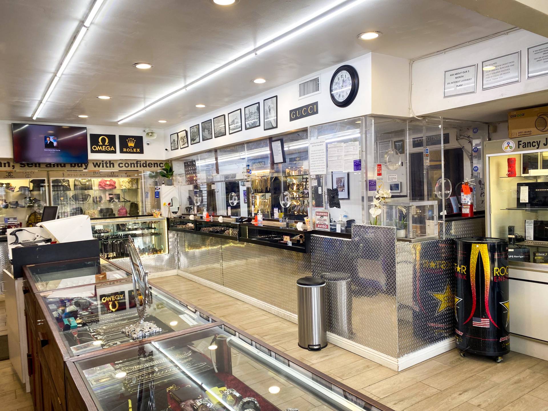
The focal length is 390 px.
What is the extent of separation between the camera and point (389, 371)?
3.66m

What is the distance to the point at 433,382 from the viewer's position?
11.3 feet

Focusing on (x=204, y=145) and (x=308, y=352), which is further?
(x=204, y=145)

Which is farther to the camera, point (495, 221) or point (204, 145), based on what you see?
point (204, 145)

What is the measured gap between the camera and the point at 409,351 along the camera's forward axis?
3.78 metres

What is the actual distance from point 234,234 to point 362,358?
2.94 meters

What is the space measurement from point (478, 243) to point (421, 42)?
204 cm

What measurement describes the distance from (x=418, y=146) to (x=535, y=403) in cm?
271

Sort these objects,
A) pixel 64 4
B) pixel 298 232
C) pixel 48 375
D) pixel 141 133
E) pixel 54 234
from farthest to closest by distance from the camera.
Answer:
pixel 141 133, pixel 298 232, pixel 54 234, pixel 64 4, pixel 48 375

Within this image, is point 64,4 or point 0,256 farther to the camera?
point 0,256

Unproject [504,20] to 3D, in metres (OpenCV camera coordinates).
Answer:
(1.42, -1.14, 2.43)

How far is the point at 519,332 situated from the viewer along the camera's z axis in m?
3.96

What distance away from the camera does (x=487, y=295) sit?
12.3ft

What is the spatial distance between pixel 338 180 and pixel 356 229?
2.53 ft

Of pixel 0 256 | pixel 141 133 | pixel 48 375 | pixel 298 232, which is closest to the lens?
pixel 48 375

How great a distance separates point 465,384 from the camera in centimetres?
338

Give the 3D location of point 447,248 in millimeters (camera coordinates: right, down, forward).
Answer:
(1851, 459, 4203)

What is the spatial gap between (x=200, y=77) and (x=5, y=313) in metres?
4.50

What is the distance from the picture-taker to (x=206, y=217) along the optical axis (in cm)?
711

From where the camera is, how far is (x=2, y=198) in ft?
24.6

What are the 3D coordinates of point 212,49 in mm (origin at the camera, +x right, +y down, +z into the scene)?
(-610, -1556, 3922)

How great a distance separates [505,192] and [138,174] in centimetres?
710

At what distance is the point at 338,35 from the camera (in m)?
3.60
